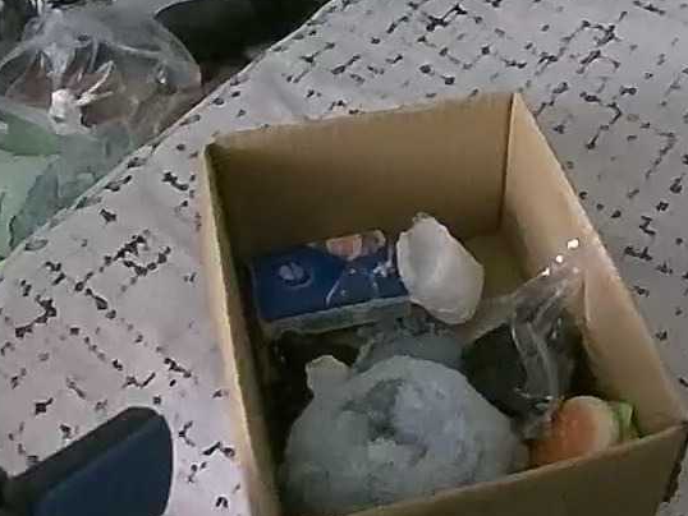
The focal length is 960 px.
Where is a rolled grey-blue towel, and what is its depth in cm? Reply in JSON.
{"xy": [395, 443], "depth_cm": 34.2}
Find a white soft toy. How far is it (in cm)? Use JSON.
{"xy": [443, 267], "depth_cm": 43.2}
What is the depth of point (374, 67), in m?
0.597
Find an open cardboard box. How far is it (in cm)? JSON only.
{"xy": [600, 309], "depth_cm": 38.8}
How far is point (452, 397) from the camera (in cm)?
36.1
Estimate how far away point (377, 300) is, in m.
0.438
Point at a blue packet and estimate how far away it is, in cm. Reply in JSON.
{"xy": [319, 277], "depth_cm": 44.2}
